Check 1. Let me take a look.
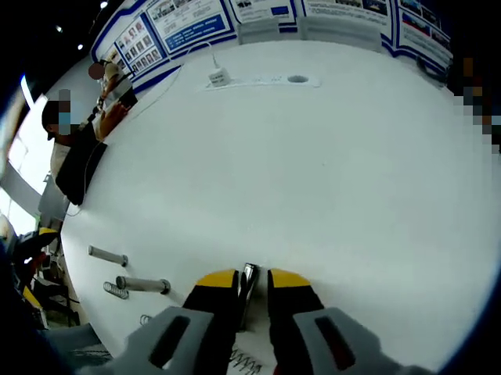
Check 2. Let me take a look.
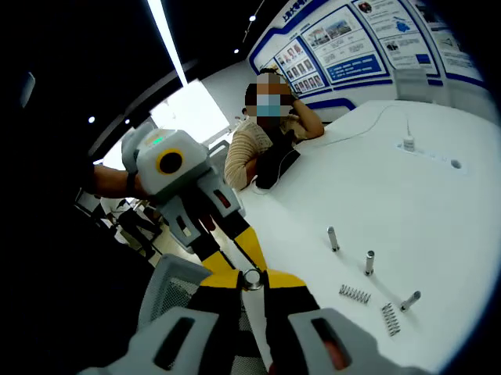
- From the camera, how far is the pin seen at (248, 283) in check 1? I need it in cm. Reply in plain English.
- The pin seen at (248, 283) in check 1 sits about 10.8 centimeters away.
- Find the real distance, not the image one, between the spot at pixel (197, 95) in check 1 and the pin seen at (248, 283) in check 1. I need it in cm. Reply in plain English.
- That's roughly 39.1 centimeters.
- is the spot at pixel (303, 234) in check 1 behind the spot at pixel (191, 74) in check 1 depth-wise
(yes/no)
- No
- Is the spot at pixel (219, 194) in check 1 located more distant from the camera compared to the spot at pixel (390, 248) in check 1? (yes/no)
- Yes
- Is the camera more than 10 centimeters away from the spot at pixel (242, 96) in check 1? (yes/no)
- Yes
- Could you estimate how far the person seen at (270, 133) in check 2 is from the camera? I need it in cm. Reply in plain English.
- It's roughly 76.5 centimeters from the lens.
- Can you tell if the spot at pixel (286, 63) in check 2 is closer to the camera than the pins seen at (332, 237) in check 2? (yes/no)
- No
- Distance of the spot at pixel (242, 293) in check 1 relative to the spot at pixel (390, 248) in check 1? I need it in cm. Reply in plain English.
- Estimated: 13.2 centimeters.
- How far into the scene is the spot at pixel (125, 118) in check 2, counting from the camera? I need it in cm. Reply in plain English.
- Its depth is about 309.3 centimeters.
